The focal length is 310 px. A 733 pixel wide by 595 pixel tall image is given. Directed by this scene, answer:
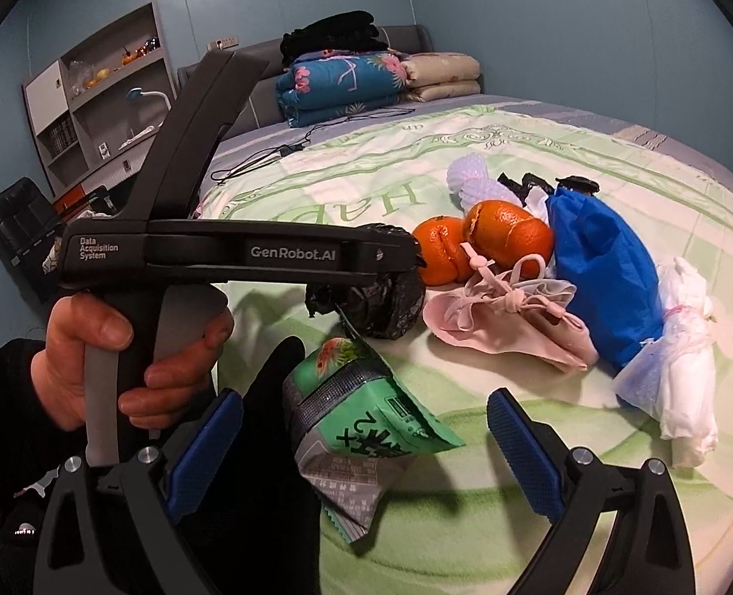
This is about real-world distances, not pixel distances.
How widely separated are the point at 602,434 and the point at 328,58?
168.0 cm

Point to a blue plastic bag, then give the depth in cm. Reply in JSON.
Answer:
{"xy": [601, 279], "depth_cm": 11.4}

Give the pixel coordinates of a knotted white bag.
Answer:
[686, 359]

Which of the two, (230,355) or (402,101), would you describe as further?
(402,101)

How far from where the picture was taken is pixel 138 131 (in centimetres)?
124.2

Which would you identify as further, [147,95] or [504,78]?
[504,78]

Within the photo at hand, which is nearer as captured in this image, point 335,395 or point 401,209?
point 335,395

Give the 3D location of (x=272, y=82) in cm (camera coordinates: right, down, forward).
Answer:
(-57.7, -132.8, 148.5)

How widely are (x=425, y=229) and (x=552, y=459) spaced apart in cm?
17.1

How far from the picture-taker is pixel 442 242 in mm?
198

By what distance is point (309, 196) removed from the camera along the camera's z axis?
392 mm

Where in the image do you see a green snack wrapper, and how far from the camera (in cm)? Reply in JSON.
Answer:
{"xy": [361, 429], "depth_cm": 9.5}

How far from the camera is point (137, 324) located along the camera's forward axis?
0.10 meters

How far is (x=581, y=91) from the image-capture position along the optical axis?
105.7cm

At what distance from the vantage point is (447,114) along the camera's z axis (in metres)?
0.76

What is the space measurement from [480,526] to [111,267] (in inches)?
6.52

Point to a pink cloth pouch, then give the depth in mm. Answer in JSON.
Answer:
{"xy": [511, 324], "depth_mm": 134}

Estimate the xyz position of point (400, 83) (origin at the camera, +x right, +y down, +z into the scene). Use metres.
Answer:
(0.181, -1.137, 1.330)

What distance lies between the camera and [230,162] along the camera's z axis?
1.03 meters

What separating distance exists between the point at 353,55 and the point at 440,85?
564 mm

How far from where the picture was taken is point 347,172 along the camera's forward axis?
0.46 meters
